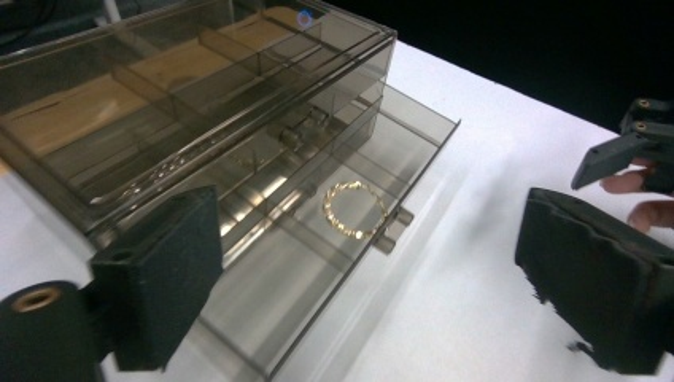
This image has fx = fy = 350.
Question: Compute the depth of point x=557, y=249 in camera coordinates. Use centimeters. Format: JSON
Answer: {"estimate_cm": 7.7}

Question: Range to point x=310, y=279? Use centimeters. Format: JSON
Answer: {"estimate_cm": 23.4}

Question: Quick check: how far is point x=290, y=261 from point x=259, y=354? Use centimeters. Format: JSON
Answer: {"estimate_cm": 6.2}

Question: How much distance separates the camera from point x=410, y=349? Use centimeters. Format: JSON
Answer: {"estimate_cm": 21.2}

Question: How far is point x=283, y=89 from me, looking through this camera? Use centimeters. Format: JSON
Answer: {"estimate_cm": 19.1}

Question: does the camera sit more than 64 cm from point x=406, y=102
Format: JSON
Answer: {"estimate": false}

